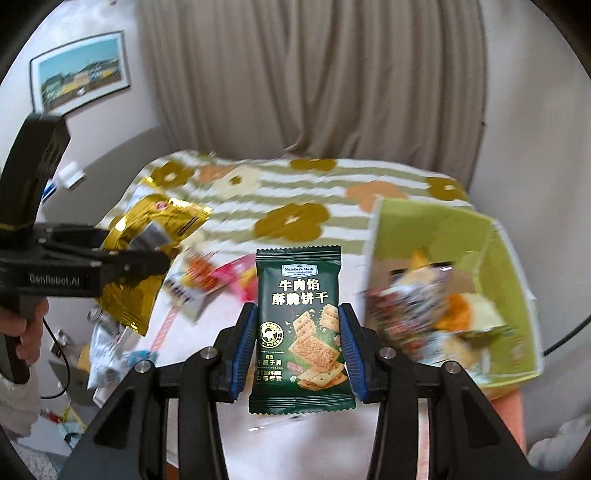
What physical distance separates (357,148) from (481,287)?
1.205 metres

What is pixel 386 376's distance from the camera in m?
0.066

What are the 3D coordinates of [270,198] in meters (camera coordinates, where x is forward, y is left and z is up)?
(0.994, 0.111, 0.240)

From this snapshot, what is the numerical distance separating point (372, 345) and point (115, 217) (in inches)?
50.97

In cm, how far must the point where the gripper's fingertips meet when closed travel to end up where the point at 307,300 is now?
1.6

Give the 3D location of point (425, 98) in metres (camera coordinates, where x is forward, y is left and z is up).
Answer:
(0.924, -0.741, 0.884)

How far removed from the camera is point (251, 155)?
1.520m

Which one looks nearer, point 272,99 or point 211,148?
point 272,99

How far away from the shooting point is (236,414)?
0.250 metres

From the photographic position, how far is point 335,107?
109.3 cm

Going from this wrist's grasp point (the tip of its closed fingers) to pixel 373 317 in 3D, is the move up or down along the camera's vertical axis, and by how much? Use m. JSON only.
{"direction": "down", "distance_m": 0.031}

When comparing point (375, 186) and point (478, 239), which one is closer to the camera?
point (478, 239)

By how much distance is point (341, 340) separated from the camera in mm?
103

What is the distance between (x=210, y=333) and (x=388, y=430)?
36.2cm

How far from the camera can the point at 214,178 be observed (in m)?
1.214

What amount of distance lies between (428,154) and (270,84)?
3.496ft

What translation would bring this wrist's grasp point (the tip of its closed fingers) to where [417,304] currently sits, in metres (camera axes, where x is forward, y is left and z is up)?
(0.078, -0.124, -0.017)

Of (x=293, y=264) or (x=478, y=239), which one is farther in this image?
(x=478, y=239)

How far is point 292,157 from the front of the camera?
4.450 ft

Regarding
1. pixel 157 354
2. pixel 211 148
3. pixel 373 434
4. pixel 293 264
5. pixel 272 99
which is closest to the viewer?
pixel 293 264

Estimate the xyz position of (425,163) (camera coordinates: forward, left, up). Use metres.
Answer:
(1.202, -0.825, 0.568)

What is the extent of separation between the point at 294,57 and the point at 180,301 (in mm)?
1232

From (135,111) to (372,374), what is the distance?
1857 mm

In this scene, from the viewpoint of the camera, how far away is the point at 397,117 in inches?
41.78

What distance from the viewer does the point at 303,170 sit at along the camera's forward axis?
1156mm

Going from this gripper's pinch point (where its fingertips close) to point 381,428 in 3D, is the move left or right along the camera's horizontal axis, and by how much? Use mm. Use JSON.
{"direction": "right", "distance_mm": 22}

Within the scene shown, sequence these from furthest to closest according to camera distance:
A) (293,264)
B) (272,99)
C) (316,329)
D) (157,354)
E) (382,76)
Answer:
(272,99), (382,76), (157,354), (293,264), (316,329)
